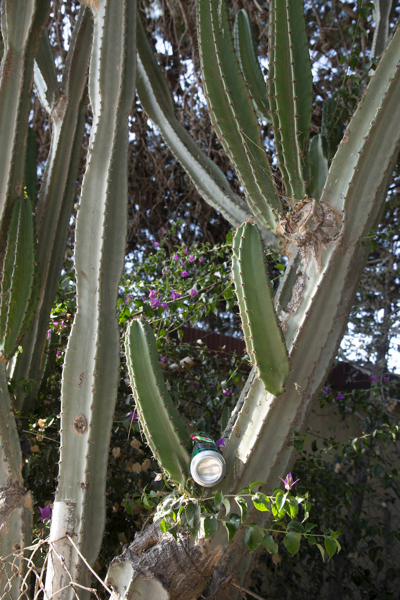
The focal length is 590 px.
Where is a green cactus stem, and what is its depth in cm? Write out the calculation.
Position in the image: (54, 189)
Edge pixels: (27, 408), (81, 9)
Size in pixels = sqrt((81 - 27)**2 + (408 - 9)**2) = 403 px
Physical size ~ 108.0 cm
Distance = focal length * physical size / size in pixels = 590 * 108.0 / 403 = 158.1 cm
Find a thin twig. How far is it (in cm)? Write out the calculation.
Position in the image: (90, 567)
Edge pixels: (67, 535), (110, 593)
Size in pixels = sqrt((110 - 67)**2 + (593 - 535)**2) = 72 px
Physical size ~ 12.2 cm
Distance = focal length * physical size / size in pixels = 590 * 12.2 / 72 = 100.0 cm
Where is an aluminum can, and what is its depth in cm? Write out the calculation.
Position in the image: (206, 460)
Edge pixels: (200, 431), (211, 487)
Size in pixels = sqrt((211 - 200)**2 + (487 - 431)**2) = 57 px
Physical size ~ 9.8 cm
Distance = focal length * physical size / size in pixels = 590 * 9.8 / 57 = 101.4 cm
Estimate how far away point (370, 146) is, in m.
1.127
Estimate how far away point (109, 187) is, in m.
1.264
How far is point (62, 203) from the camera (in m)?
1.581
